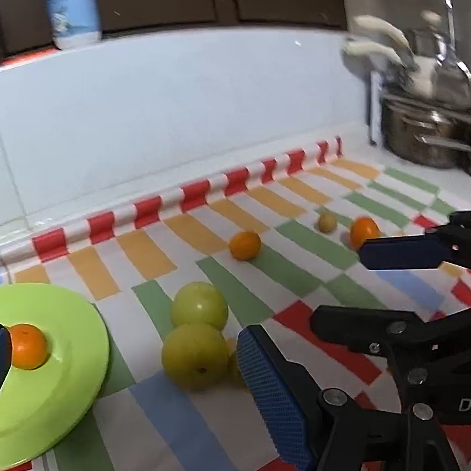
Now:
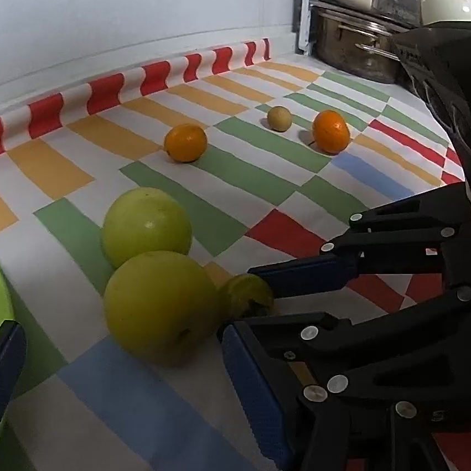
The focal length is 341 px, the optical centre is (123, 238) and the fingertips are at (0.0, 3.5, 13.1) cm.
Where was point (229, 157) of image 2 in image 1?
[278, 256]
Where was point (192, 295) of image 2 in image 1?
[205, 349]
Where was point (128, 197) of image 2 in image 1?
[189, 286]
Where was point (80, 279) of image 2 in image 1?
[155, 336]
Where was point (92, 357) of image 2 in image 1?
[151, 381]
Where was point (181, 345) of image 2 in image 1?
[201, 378]
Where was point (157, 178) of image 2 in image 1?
[221, 271]
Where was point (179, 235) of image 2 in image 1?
[216, 315]
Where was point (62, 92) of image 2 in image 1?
[161, 195]
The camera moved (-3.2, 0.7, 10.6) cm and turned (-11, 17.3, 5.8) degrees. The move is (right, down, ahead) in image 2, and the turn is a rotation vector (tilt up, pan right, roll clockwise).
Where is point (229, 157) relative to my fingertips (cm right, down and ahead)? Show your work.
In image 1: (278, 256)
Lens distortion: too large to triangulate
Depth by eye ≈ 27.2 cm
Right of the camera ≈ 8.9 cm
Down from the camera ≈ -6.8 cm
From the fingertips = (right, down, depth) - fingertips = (8.9, -6.8, 27.2) - (0.0, 3.5, 13.1) = (8.9, -10.3, 14.1) cm
Is that point where the fingertips would close? no
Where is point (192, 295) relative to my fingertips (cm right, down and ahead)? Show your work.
In image 1: (205, 349)
Lens distortion: too large to triangulate
Depth by eye ≈ 13.0 cm
Right of the camera = (x - centre x) · depth / focal length = (192 - 123) · 13.0 / 341 = 2.6 cm
Down from the camera = (y - centre y) · depth / focal length = (295 - 238) · 13.0 / 341 = 2.2 cm
From the fingertips = (right, down, depth) - fingertips = (2.6, 2.2, 13.0) - (0.0, 3.5, 13.1) = (2.6, -1.3, -0.1) cm
Is that point where the fingertips would close? maybe
